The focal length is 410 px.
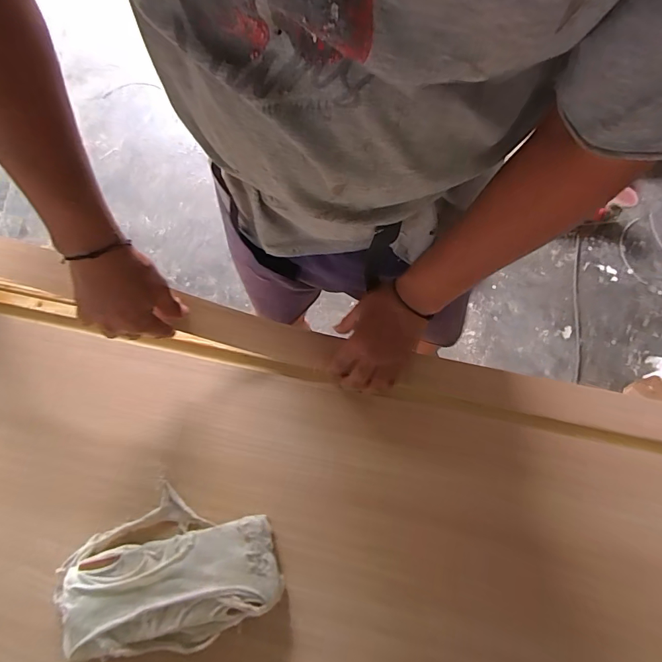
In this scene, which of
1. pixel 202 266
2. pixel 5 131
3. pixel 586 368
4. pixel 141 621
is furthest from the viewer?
pixel 202 266

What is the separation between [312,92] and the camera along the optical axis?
0.767 ft

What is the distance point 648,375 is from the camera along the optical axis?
1172mm

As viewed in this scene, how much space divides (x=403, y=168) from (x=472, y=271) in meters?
0.135

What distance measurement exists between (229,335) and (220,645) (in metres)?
0.313

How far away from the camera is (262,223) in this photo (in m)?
0.422

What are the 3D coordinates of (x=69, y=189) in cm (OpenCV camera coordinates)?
(-21.9, -12.0, 33.9)

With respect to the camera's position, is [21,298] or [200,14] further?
[21,298]

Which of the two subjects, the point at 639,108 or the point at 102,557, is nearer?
the point at 639,108

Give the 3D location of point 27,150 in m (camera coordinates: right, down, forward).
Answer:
(-0.240, -0.144, 0.318)

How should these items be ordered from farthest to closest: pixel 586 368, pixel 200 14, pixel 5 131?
pixel 586 368, pixel 5 131, pixel 200 14

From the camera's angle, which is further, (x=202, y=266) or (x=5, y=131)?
(x=202, y=266)

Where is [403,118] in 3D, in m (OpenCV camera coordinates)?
(0.044, -0.132, 0.244)

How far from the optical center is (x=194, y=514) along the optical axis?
0.463 metres

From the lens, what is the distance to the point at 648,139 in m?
0.234

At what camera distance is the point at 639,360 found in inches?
47.23

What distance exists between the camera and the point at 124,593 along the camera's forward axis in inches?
16.41

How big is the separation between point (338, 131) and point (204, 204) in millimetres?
1296

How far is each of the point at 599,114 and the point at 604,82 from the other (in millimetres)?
18

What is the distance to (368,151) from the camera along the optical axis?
10.32 inches

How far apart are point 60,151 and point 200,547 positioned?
15.14 inches

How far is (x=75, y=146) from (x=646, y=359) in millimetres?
1437

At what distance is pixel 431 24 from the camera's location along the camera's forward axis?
0.181 metres
